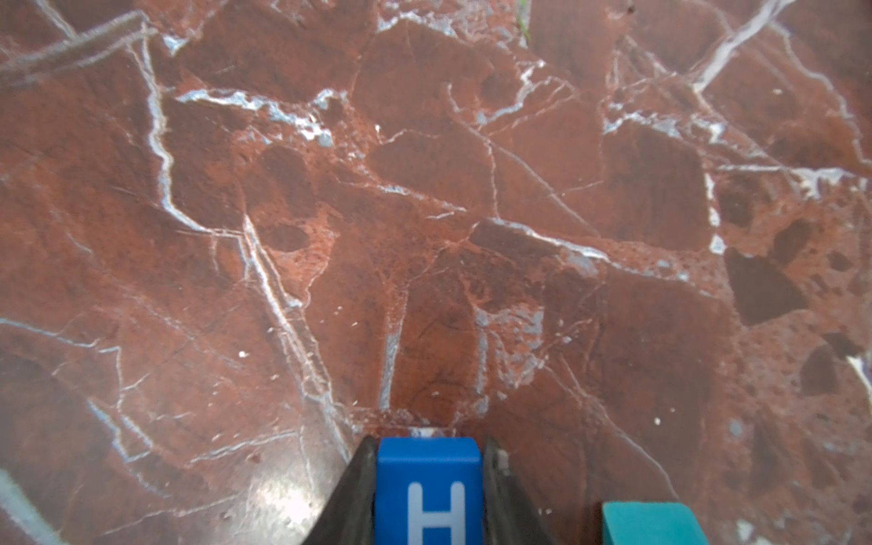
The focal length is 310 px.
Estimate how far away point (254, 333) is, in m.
0.101
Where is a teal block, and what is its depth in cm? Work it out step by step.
Position in the image: (637, 523)
Edges: (603, 523), (698, 523)
Span in pixels = 698 - 603 = 95 px
Physical span ≈ 3.1 cm
Depth = focal length × physical span / span in pixels = 310 × 3.1 / 95 = 10.1 cm
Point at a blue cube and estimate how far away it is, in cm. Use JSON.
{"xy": [428, 472], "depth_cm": 8.0}
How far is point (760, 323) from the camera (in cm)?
10.8
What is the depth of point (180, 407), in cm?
9.8
